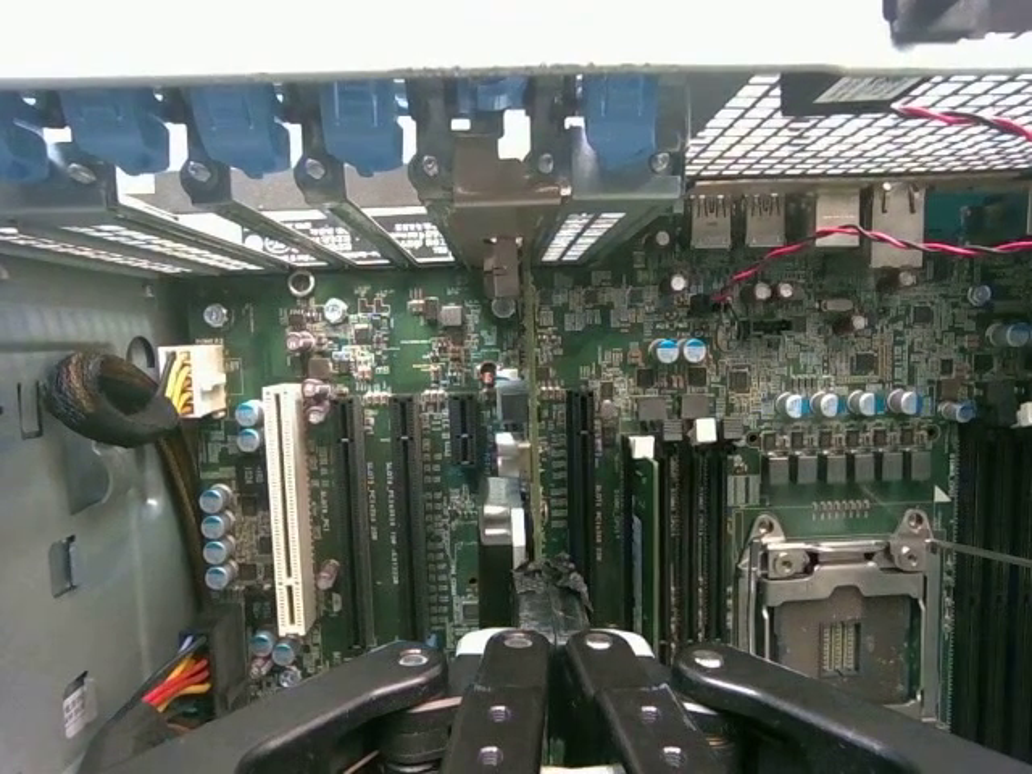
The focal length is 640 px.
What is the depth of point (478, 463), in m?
0.226
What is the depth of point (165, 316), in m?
0.217
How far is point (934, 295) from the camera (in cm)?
22.5
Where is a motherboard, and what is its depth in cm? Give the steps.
Location: (736, 460)
Edge pixels: (203, 438), (957, 470)
Size in pixels = √((957 - 203)² + (470 - 438)²) = 755 px
Real size ≈ 27.3 cm
Distance = focal length · real size / size in pixels = 640 · 27.3 / 755 = 23.1 cm
